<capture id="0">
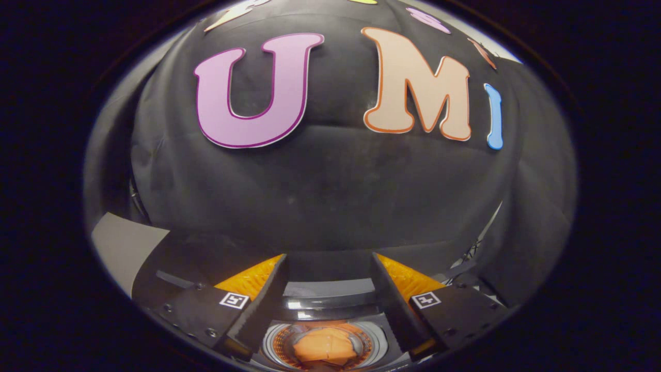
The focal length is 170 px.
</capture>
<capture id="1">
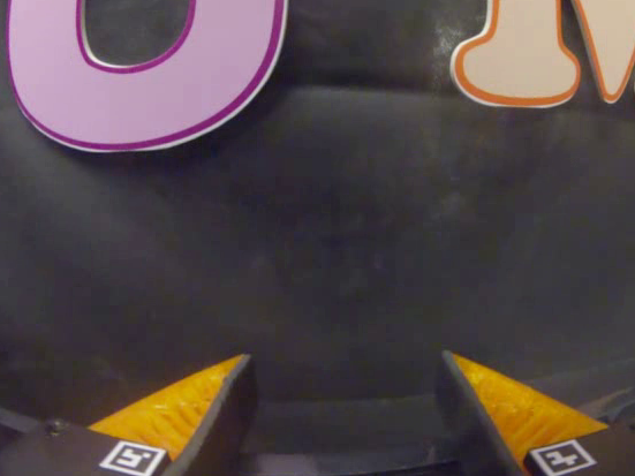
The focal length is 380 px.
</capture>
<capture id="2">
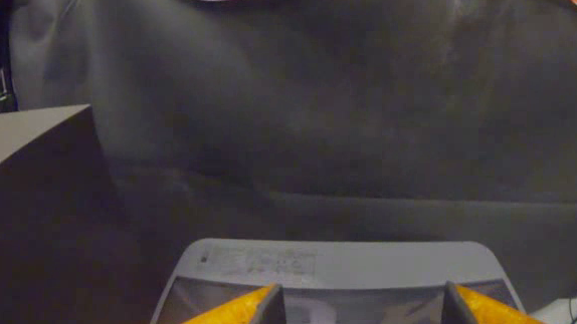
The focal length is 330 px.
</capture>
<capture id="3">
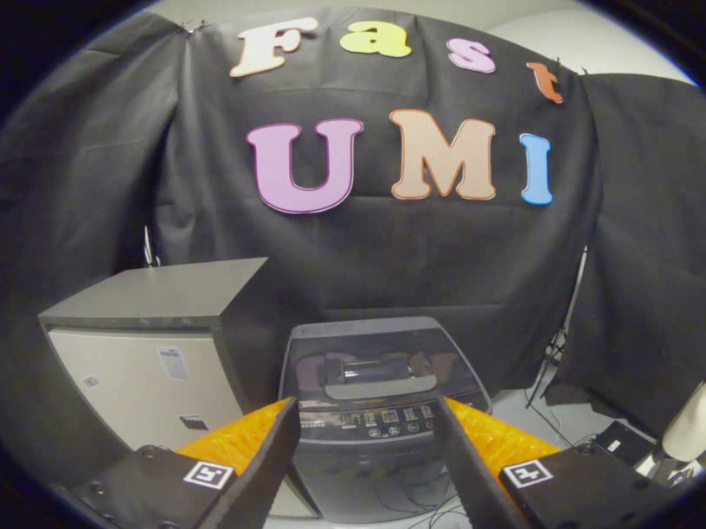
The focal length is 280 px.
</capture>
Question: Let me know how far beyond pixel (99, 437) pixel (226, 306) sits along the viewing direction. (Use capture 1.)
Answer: That's about 25.3 centimeters.

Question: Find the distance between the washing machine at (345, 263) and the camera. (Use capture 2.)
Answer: It's 33.3 centimeters away.

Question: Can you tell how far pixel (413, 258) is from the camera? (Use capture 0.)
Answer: About 50.4 centimeters from the camera.

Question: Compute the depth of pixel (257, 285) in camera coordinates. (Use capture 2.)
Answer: The camera is 31.6 centimeters from pixel (257, 285).

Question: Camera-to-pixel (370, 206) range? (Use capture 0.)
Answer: Roughly 38.8 centimeters.

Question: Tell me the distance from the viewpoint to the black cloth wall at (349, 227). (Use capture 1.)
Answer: Its depth is about 27.9 centimeters.

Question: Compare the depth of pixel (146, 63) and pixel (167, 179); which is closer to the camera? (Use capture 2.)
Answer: Pretty sure it's pixel (146, 63).

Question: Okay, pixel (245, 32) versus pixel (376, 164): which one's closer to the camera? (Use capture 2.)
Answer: That would be pixel (245, 32).

